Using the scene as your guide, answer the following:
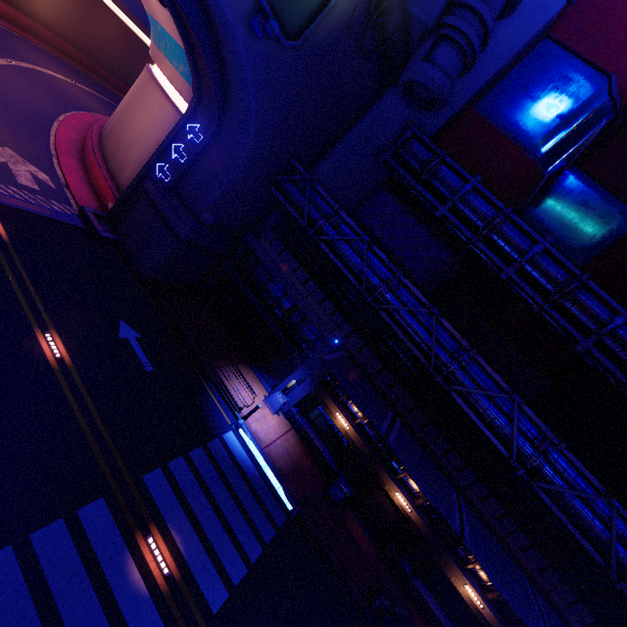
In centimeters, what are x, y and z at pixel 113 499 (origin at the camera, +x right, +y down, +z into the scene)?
(-591, 547, 924)

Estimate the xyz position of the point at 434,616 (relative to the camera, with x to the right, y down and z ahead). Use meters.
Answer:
(6.08, 15.24, 15.76)

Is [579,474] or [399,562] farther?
[399,562]

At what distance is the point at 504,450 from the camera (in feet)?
45.3

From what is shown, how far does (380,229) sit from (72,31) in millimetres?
46340

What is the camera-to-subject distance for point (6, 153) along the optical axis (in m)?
16.7

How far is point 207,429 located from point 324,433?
7634 millimetres

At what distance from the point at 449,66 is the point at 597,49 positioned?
11.0 meters

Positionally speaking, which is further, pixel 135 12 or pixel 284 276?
pixel 135 12

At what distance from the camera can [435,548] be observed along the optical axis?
619 inches

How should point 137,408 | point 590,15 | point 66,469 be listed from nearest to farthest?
point 66,469 < point 137,408 < point 590,15

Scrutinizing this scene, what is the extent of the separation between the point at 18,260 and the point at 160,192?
7.56 metres

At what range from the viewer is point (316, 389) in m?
18.2

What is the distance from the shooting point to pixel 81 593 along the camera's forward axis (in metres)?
7.40

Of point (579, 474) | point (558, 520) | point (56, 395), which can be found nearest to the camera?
point (56, 395)

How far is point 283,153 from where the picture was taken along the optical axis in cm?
1739

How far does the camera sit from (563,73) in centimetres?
1848

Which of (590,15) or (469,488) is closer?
(469,488)

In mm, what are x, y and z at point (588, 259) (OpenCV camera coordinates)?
(21051, -4165, 24016)

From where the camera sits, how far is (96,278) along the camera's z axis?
15.2 m

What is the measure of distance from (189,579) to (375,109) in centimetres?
2337

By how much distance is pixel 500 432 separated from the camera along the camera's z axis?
13961mm

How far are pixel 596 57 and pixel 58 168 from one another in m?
32.4
